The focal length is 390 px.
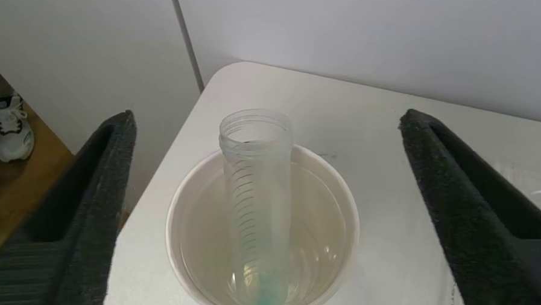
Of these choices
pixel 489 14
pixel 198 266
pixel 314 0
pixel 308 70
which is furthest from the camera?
pixel 308 70

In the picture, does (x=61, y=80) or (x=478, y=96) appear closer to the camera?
(x=478, y=96)

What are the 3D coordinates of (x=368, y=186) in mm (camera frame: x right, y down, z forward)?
(68, 24, 284)

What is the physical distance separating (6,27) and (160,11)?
0.293m

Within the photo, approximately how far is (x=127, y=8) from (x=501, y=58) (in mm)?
313

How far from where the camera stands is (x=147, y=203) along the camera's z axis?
283 millimetres

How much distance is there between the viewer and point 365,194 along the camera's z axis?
0.280m

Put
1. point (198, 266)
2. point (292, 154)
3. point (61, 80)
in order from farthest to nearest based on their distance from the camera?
point (61, 80)
point (292, 154)
point (198, 266)

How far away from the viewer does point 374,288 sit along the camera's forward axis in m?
0.244

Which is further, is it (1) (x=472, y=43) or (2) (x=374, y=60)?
(2) (x=374, y=60)

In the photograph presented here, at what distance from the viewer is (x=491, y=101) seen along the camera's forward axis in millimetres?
302

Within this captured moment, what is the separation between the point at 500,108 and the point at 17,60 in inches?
24.56

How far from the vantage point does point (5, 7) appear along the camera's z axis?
44.3cm

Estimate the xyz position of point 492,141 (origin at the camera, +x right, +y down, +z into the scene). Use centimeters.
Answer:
(15.8, -0.8, 29.1)

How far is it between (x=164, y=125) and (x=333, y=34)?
325 millimetres

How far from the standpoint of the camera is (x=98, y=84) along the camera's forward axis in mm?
515

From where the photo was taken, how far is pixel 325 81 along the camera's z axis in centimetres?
33.5

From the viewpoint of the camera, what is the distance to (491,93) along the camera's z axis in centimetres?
29.6

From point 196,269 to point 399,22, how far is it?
0.686 feet

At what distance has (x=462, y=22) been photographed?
256 mm

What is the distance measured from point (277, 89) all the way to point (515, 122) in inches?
7.06

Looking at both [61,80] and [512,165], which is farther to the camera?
[61,80]

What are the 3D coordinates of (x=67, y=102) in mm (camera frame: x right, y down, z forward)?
(-339, -82, 618)
